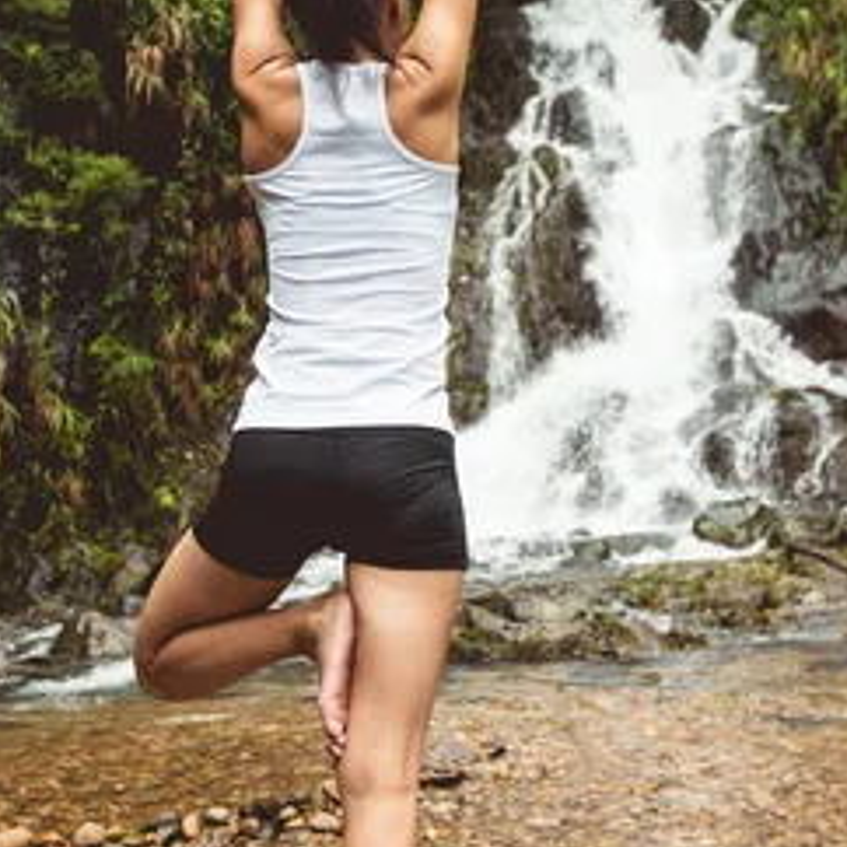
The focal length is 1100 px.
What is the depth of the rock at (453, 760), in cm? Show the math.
Opposite edges: (422, 759), (485, 759)
Actual size ≈ 22.2 cm
Apparent size = 485 - 422 = 63 px
Depth = focal length · actual size / apparent size = 1100 · 22.2 / 63 = 387.6 cm
